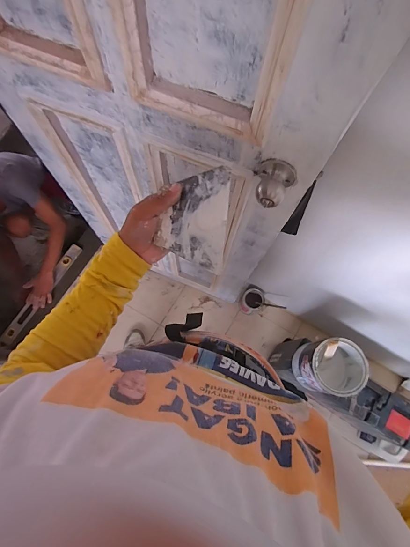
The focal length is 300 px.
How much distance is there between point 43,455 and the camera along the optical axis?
0.186m

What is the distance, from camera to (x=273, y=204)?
0.508 m

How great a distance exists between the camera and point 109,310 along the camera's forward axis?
1.404ft

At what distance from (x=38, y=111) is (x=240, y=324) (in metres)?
1.266

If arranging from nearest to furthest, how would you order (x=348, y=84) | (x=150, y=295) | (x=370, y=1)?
1. (x=370, y=1)
2. (x=348, y=84)
3. (x=150, y=295)

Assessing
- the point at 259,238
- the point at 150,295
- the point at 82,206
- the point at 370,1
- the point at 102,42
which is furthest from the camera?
the point at 150,295

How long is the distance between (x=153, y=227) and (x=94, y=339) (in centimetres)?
17.9

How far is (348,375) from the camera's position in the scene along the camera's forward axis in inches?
40.54

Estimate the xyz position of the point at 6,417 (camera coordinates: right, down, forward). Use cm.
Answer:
(-14.1, 10.3, 21.2)

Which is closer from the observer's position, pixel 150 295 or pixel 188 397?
pixel 188 397

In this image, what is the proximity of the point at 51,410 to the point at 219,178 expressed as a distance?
315 mm

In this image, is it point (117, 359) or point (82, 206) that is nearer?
point (117, 359)

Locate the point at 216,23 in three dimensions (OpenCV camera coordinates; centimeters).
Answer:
(1.4, -30.5, 36.4)

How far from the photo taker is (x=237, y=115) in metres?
0.448

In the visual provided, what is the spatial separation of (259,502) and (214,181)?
339 mm

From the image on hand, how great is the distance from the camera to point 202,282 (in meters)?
1.506

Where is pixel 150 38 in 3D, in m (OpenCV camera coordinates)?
(-0.076, -0.324, 0.410)

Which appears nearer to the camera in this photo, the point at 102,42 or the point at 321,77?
the point at 321,77

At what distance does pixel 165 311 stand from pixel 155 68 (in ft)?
4.074

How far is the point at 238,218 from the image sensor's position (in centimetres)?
72.3

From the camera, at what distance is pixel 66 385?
0.250 meters

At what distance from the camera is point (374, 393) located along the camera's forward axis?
1125 millimetres

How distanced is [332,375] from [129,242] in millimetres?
919
